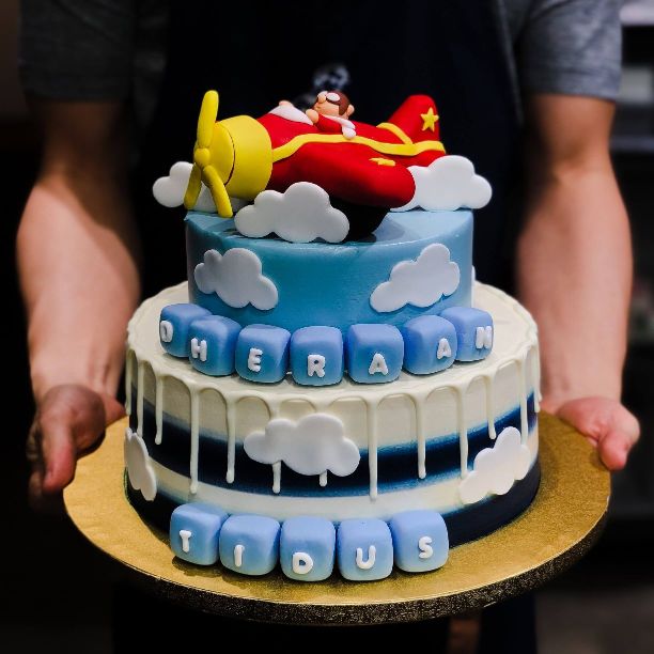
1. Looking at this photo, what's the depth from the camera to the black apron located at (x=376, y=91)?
114.3 cm
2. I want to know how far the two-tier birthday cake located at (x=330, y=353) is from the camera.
87.1 cm
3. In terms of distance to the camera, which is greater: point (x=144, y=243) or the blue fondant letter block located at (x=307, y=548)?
point (x=144, y=243)
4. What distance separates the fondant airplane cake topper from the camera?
88.4 cm
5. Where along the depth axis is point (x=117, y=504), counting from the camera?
96.7 cm
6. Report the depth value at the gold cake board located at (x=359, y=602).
85.7 cm
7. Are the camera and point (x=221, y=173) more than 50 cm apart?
yes
